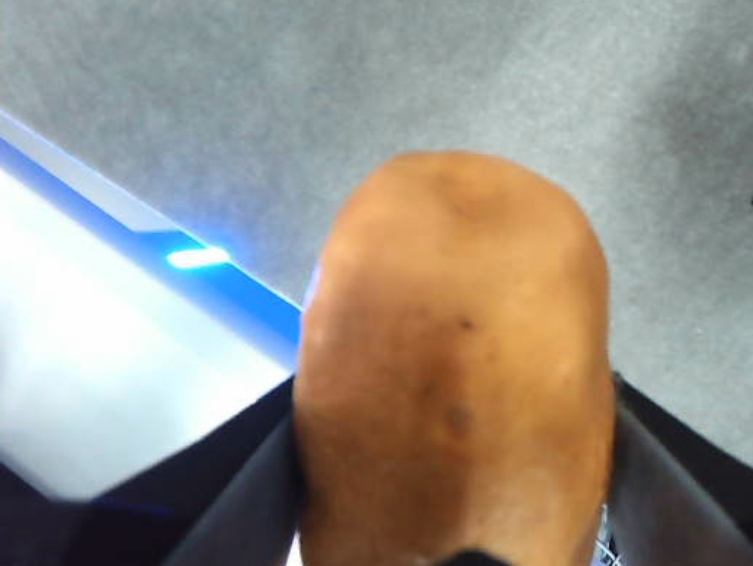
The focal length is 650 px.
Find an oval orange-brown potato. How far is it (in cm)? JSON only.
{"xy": [455, 393], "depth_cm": 8.6}
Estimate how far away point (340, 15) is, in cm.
24.8
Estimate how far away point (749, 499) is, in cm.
8.5
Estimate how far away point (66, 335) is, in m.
0.307
